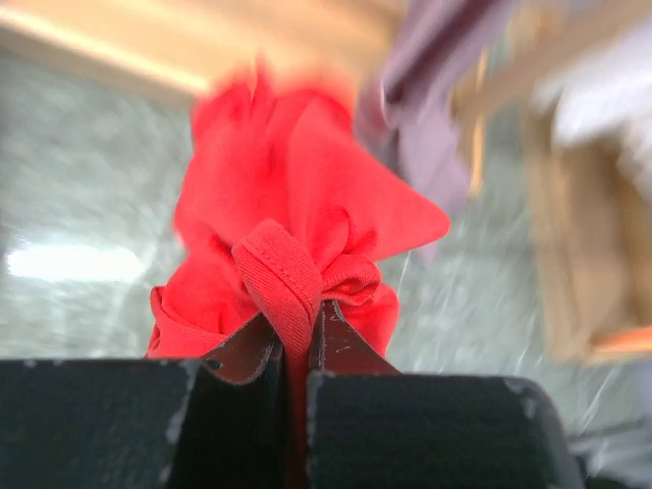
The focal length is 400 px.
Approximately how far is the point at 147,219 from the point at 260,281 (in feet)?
1.102

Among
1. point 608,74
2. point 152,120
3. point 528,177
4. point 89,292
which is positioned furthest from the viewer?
point 528,177

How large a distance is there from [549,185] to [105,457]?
679 mm

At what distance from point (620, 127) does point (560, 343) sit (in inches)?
11.86

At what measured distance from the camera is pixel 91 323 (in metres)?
0.361

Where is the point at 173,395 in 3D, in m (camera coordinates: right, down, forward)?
(-0.012, 0.012, 0.033)

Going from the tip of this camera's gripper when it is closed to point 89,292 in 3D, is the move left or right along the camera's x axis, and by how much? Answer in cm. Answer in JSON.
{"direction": "left", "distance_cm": 21.1}

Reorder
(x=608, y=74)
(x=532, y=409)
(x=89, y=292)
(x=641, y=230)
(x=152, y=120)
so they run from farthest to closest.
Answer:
(x=641, y=230) → (x=608, y=74) → (x=152, y=120) → (x=89, y=292) → (x=532, y=409)

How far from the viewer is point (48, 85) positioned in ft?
1.249

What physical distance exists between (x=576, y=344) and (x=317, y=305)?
0.575 m

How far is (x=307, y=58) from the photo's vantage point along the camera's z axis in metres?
0.507

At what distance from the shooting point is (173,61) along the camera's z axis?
43.3 cm

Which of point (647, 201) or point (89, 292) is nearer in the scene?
point (89, 292)

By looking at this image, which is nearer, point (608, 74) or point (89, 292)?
point (89, 292)

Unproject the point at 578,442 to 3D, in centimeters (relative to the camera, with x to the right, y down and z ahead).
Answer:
(37.9, 29.2, 58.8)

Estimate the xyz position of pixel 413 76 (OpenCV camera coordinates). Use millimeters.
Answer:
(58, -111, 259)

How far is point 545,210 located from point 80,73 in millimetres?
621

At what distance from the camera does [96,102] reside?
0.396 metres

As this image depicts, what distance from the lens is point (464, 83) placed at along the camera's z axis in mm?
582

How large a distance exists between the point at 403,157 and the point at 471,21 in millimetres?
158

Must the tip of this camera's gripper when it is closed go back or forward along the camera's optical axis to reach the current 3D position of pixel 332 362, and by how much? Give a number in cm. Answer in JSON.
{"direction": "back", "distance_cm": 7.2}

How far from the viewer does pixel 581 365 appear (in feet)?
2.047

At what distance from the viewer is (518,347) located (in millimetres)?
574

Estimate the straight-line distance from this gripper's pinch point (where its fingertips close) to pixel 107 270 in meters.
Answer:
0.300

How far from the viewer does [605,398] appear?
63.5cm

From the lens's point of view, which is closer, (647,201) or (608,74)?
(608,74)

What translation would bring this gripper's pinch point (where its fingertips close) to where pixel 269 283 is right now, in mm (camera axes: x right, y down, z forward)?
(-9, -8, -45)
